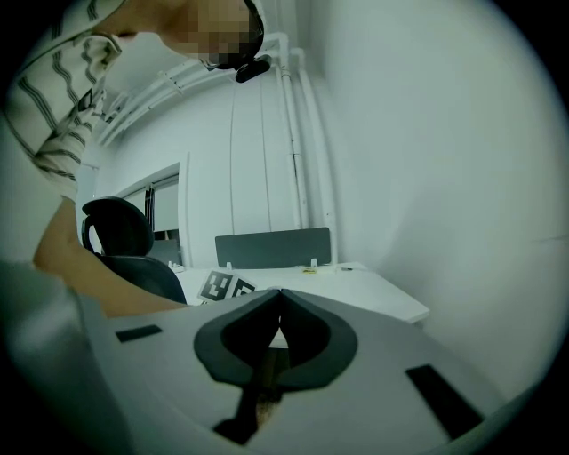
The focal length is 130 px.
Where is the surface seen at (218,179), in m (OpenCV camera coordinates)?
(-0.537, -0.380, 1.030)

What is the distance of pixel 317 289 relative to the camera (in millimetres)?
537

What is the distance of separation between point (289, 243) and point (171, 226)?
1358mm

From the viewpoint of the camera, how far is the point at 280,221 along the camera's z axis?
985 millimetres

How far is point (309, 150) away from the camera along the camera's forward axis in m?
0.956

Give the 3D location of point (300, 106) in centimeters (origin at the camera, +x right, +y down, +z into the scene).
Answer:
(15.5, -106.4, 96.3)

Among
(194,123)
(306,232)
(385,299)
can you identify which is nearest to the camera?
(385,299)

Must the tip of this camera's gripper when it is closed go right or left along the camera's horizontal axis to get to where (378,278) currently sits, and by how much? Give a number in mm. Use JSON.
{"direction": "right", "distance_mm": 456}

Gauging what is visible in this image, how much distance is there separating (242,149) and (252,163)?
6.66 inches

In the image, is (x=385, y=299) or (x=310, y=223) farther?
(x=310, y=223)

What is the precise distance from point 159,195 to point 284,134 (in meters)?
1.591

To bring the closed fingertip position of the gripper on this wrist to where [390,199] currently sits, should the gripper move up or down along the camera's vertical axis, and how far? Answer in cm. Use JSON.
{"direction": "up", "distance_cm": 18.2}

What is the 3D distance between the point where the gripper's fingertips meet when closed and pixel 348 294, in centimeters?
48.4

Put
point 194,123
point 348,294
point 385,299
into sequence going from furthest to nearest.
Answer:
point 194,123 > point 348,294 > point 385,299

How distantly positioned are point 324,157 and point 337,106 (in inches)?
24.32

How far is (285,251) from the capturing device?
2.805 ft

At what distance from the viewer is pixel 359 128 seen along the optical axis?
2.306ft

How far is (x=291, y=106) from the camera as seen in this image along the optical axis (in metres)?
0.911

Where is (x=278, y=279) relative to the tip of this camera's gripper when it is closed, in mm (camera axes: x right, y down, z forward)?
(-14, 237, 585)

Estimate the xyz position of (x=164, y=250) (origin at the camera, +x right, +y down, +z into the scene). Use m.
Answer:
(-1.072, 0.224, 0.975)

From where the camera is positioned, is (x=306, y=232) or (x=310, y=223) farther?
(x=310, y=223)

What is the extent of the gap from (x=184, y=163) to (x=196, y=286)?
1112mm

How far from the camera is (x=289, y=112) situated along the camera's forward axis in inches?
35.96

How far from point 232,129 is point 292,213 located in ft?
3.078

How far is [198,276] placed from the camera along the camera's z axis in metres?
0.770

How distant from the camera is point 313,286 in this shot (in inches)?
22.37

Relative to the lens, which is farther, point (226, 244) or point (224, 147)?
point (224, 147)
